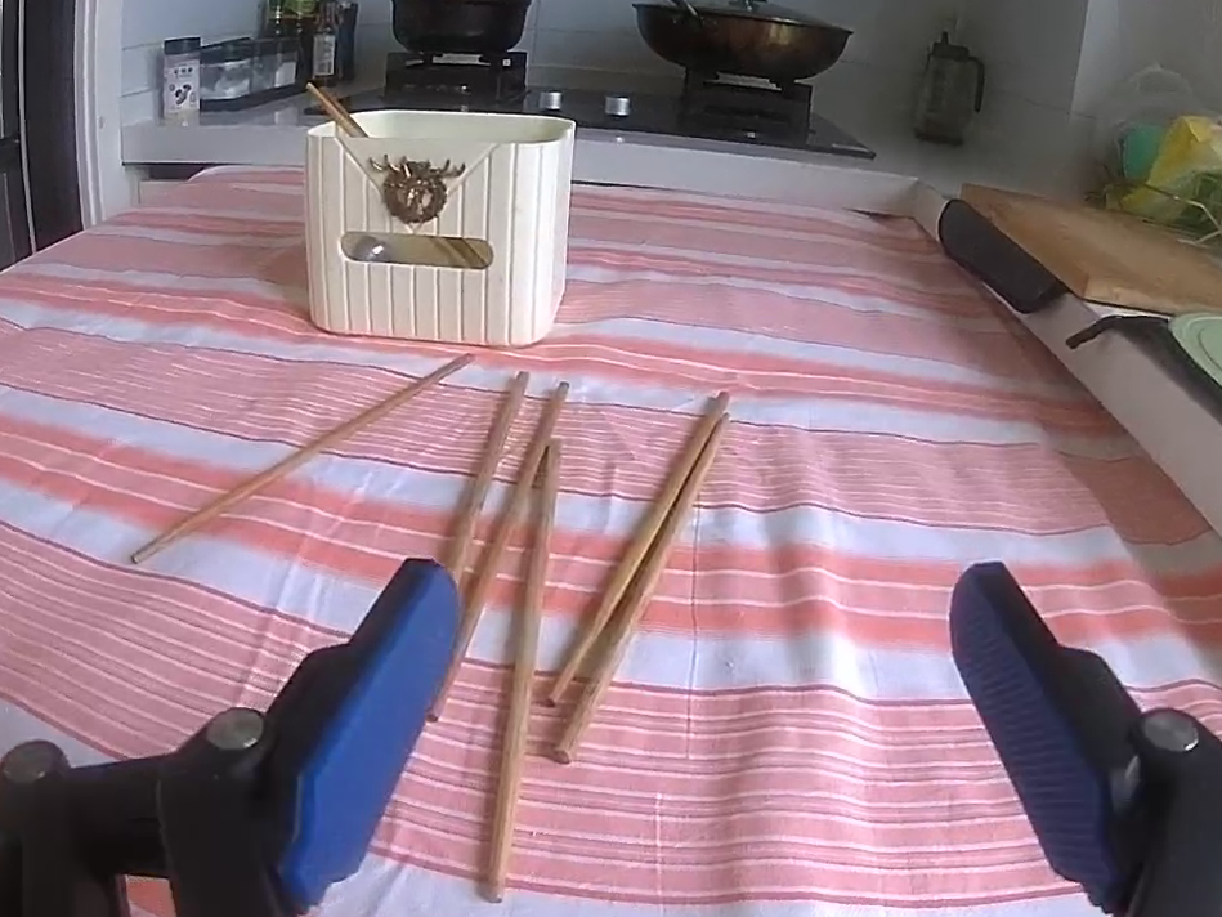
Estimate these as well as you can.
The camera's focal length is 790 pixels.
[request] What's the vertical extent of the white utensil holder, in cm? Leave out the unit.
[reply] 11.9
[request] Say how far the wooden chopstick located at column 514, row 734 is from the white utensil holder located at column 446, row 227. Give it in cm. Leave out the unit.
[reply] 30.8
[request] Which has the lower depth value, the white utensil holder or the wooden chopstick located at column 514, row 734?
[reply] wooden chopstick
